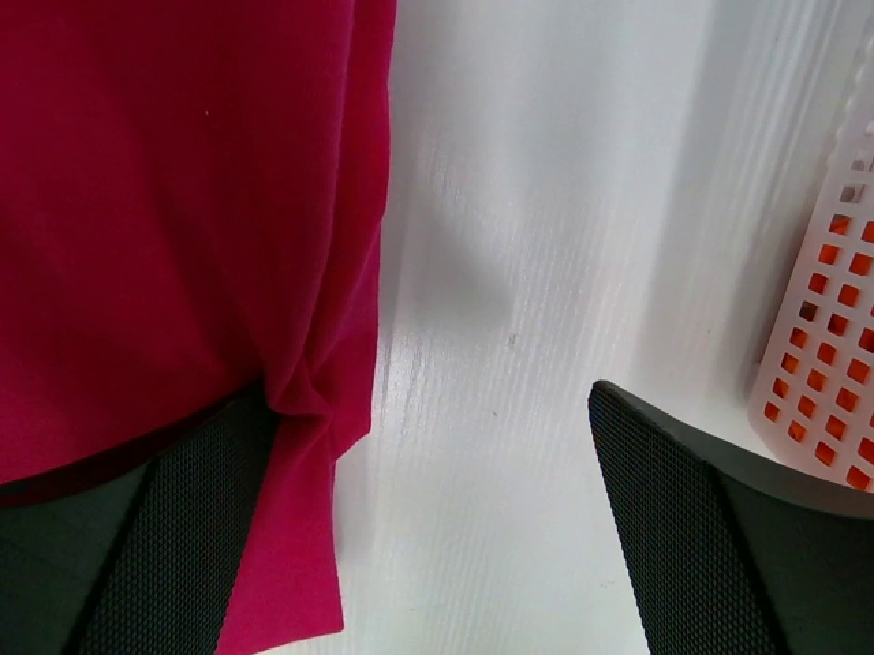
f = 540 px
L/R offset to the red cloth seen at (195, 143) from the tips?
5.2 cm left or so.
